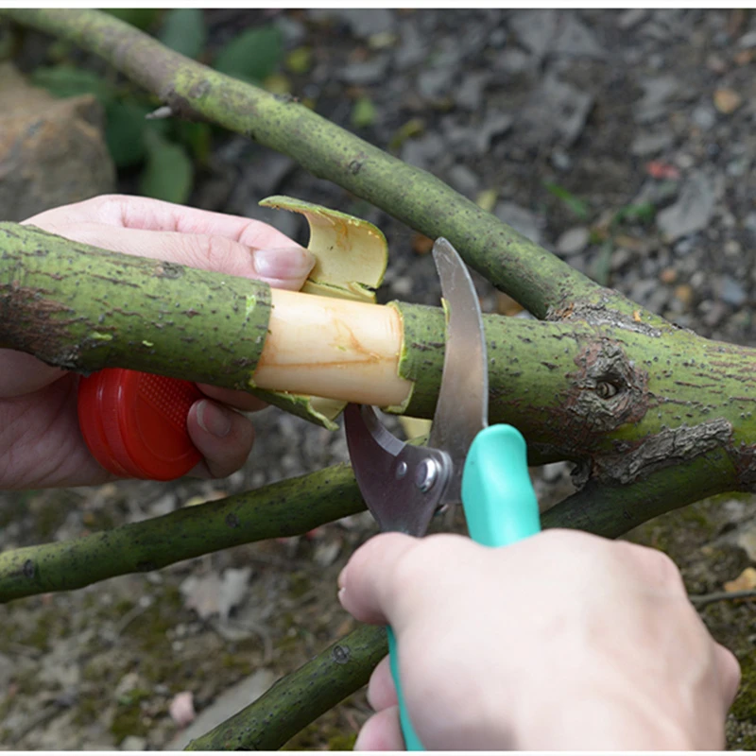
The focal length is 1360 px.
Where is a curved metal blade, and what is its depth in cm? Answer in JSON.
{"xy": [460, 369], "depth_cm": 42.0}
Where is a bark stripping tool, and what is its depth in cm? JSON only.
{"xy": [450, 450], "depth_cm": 41.5}
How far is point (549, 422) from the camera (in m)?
0.44
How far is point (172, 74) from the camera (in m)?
0.62
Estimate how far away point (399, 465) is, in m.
0.43
